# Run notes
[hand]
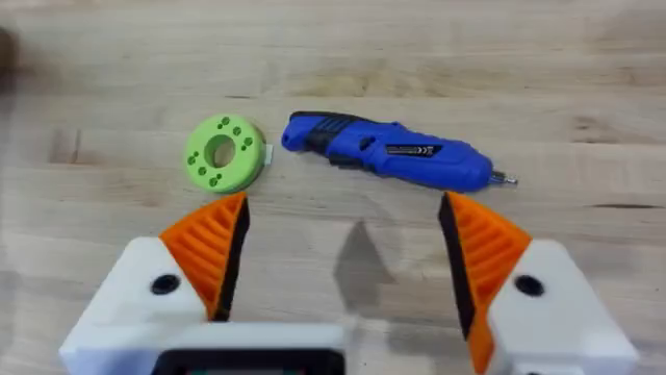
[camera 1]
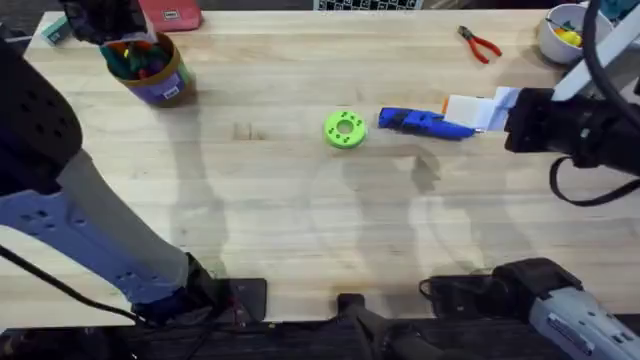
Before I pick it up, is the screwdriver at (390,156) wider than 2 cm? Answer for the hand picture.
yes
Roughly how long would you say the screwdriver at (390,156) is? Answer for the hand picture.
21.9 cm
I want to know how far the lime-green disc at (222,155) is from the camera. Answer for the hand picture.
43.1 cm
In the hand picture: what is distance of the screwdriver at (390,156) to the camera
35.2 cm
